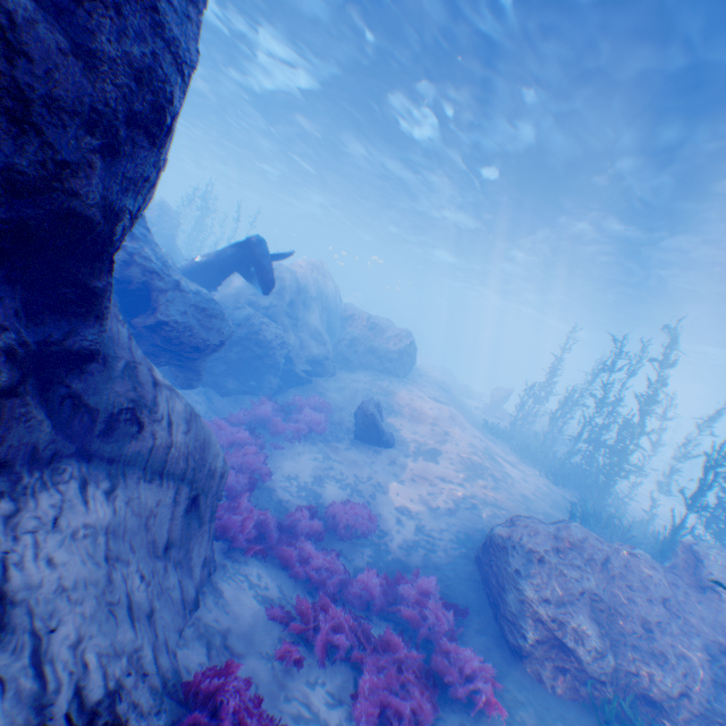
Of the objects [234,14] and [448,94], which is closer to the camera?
[448,94]

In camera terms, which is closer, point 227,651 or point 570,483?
point 227,651

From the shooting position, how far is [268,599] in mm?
6547

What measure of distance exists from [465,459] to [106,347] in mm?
12692

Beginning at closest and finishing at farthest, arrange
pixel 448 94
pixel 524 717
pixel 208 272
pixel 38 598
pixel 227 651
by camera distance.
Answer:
1. pixel 38 598
2. pixel 227 651
3. pixel 524 717
4. pixel 208 272
5. pixel 448 94

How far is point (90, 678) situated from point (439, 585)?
7.65 metres

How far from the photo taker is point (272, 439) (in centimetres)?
1303

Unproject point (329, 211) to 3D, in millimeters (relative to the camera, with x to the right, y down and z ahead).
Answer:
(-3915, -17717, 42469)

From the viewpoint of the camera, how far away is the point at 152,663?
11.7 feet

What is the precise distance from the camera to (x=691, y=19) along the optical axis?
27.9ft

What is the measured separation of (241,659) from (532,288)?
3864 centimetres

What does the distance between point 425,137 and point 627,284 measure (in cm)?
1759

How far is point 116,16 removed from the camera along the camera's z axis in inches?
96.7

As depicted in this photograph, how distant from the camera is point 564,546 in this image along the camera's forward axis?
26.8ft

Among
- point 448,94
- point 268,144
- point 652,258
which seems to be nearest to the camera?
point 448,94

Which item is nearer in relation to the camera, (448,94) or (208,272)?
(208,272)

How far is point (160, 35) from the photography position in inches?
109

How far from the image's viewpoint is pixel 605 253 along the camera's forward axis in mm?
22062

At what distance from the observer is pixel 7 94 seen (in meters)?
2.13

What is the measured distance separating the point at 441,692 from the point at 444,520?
16.9 feet

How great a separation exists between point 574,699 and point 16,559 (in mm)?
8844

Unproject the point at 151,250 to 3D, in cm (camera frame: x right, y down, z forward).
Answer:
(-542, -289, 930)

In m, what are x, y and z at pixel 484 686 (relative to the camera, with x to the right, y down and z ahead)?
(1.94, 5.16, 5.79)
